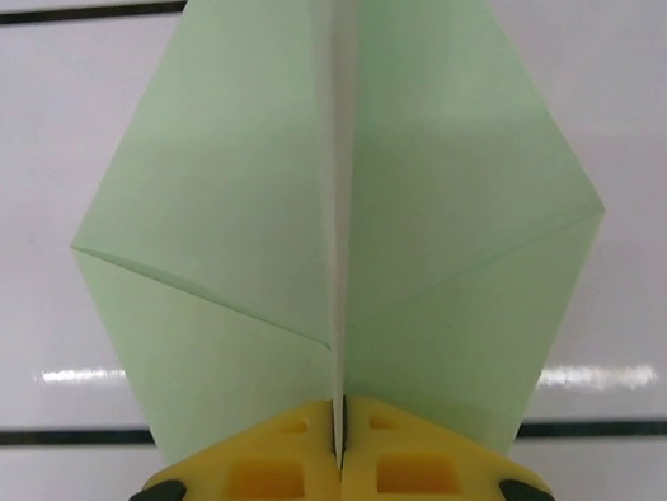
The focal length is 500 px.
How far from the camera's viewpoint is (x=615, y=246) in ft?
0.35

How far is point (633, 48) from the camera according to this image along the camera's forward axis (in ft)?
0.37

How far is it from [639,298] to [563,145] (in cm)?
3.6

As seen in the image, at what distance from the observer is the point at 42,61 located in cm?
12.1

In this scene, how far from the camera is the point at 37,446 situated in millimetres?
109

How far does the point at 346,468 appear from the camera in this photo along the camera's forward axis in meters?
0.07

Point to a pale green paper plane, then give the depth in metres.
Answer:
(240, 187), 0.110 metres

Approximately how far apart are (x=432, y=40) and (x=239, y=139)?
0.05 meters

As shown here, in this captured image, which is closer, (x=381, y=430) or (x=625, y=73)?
(x=381, y=430)

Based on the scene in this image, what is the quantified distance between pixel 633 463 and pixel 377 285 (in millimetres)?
63

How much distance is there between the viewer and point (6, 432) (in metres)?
0.11

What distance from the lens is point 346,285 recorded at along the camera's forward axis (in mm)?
106

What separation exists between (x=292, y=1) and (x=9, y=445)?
4.65 inches

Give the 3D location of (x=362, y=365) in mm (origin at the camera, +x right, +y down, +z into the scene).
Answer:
(6, 24, 104)

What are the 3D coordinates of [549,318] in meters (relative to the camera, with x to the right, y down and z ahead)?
(0.046, 0.014, 0.106)

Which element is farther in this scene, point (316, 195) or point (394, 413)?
point (316, 195)

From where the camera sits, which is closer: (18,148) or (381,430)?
(381,430)

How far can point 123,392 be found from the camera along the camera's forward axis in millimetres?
110
